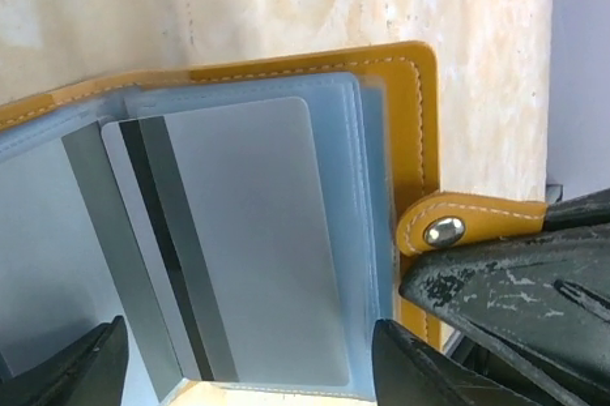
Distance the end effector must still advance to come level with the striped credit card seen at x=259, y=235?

15 mm

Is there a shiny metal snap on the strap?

Yes, there is.

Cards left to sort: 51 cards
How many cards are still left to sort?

There are 51 cards left to sort.

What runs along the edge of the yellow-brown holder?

A line of pale stitching runs along its edge.

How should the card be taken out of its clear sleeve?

Hold the sleeve steady and slide the card out gently so the plastic doesn't tear.

